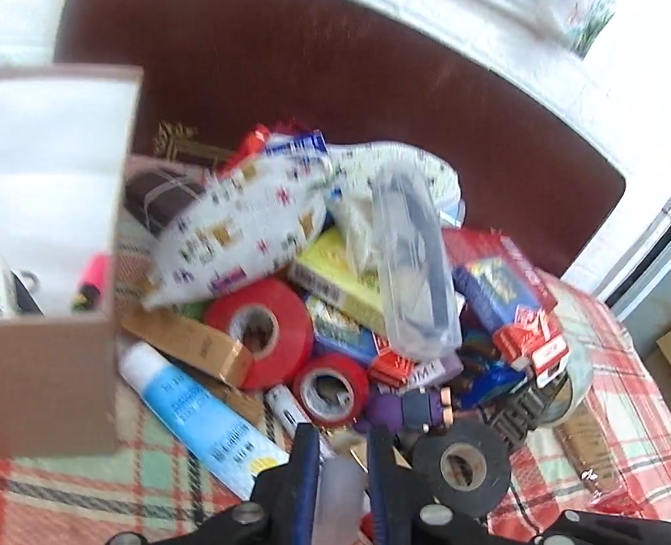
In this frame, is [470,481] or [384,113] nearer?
[470,481]

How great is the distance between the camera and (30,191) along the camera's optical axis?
30.8 centimetres

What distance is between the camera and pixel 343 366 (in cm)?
25.0

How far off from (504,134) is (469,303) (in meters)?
0.310

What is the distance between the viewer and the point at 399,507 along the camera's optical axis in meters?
0.076

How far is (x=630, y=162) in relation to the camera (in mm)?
577

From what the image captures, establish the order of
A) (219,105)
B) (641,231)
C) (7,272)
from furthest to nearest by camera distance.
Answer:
1. (641,231)
2. (219,105)
3. (7,272)

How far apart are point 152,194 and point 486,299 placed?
0.959 ft

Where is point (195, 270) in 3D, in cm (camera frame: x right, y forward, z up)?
(-8.0, 22.3, 0.3)

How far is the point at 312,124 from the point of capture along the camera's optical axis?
462 mm

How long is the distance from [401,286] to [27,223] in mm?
321

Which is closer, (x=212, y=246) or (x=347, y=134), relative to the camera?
(x=212, y=246)

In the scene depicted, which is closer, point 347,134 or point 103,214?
point 103,214

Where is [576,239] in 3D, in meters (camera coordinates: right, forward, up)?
(0.427, 0.627, 0.073)

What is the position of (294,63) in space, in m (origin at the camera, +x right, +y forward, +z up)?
(-0.047, 0.410, 0.238)

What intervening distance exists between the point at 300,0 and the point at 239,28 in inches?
2.79

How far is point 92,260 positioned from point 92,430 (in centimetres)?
16.4

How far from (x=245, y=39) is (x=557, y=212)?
52.6cm

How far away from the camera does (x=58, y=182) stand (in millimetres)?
331

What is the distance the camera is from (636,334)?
3.017 feet

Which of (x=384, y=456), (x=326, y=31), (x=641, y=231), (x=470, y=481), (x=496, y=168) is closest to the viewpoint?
(x=384, y=456)

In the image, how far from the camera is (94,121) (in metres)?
0.320

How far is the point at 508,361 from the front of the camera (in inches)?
11.11
